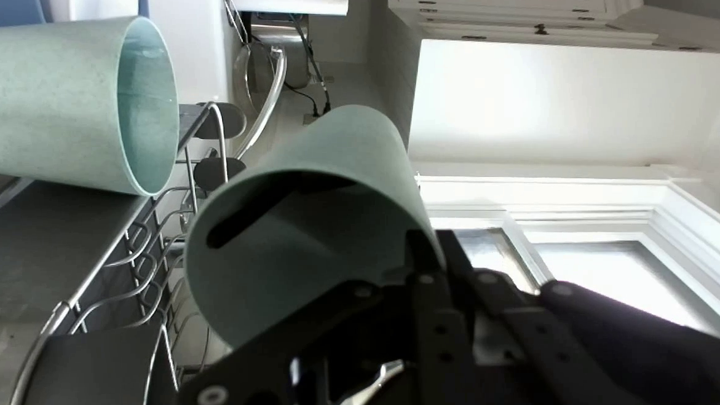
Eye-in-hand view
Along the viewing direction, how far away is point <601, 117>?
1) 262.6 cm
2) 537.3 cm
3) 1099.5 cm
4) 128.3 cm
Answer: 4
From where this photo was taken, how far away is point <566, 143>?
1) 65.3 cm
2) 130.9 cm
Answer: 2
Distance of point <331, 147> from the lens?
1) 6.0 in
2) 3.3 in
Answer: 1
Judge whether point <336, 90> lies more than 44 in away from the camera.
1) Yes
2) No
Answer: 1
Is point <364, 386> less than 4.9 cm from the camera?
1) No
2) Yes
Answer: 1
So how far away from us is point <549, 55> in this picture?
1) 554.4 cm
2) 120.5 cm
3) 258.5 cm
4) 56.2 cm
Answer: 2
